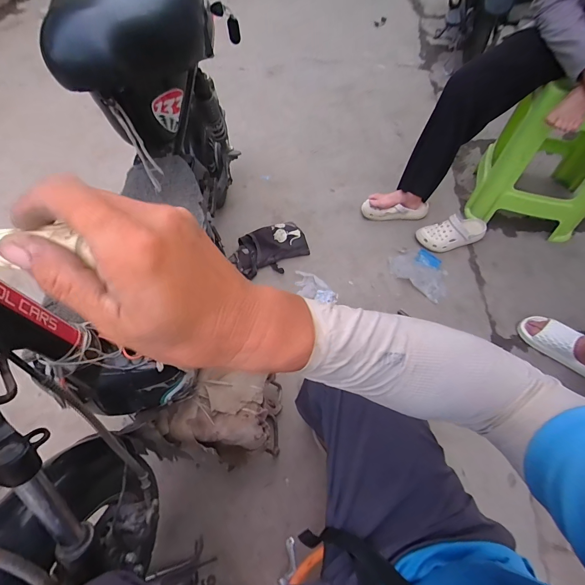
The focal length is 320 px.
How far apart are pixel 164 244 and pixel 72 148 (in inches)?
79.93

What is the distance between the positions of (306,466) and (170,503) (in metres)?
0.344

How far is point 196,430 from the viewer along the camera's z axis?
2.184ft

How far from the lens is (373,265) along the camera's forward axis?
1129mm

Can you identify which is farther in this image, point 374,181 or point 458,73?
point 374,181

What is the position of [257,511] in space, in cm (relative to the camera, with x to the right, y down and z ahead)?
(-8.5, 53.5, 77.6)

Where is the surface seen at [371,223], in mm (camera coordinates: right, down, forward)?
(309, -268, 1239)

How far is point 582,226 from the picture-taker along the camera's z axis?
119.8 cm

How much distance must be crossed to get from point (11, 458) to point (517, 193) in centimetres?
135.3

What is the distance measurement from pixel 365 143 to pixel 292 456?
1.291 metres

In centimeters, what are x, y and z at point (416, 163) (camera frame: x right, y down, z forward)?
(41.2, -43.0, 105.9)

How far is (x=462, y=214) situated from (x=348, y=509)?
1.139 m

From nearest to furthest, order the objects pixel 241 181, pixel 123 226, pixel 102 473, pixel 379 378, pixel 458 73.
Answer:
pixel 123 226, pixel 379 378, pixel 102 473, pixel 458 73, pixel 241 181

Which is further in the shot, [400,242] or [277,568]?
[400,242]

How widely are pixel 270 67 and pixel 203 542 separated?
2179 mm

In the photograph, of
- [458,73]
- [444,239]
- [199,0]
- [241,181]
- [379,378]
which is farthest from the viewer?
[241,181]

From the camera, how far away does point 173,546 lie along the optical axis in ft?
2.414

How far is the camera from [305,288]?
3.687 feet

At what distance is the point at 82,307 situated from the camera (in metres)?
0.157

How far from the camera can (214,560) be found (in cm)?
72.9

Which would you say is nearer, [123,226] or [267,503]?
[123,226]

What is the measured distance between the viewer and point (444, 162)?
1.036m

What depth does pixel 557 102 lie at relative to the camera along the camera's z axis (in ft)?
2.548
